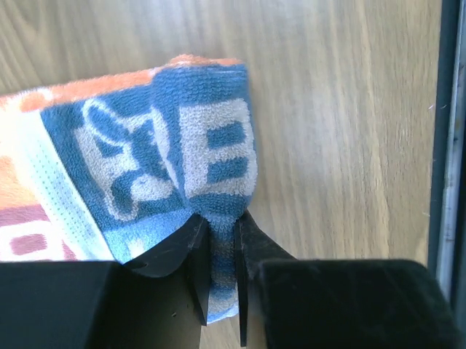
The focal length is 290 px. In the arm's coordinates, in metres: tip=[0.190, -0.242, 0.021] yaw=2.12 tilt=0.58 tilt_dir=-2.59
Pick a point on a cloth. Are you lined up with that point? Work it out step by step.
Cloth: at (207, 138)
Going straight down, the gripper lands at: (224, 201)
Gap right in the image ≈ -0.004 m
Gap up in the image ≈ 0.041 m
Image right, in the arm's axes = (cos(yaw), sin(yaw)) = (cos(2.12), sin(2.12)) = (-0.522, 0.853)
Image up, in the arm's axes = (-sin(yaw), cos(yaw)) = (-0.853, -0.522)
Move = gap right × image right + gap up × image up = -0.004 × (-0.522, 0.853) + 0.041 × (-0.853, -0.522) = (-0.033, -0.025) m
New position = tip + move = (0.190, -0.242) + (-0.033, -0.025) = (0.157, -0.267) m
Length of the move = √((-0.033)² + (-0.025)²) = 0.041 m
Lined up (within 0.02 m)? 0.041 ≥ 0.02, so no
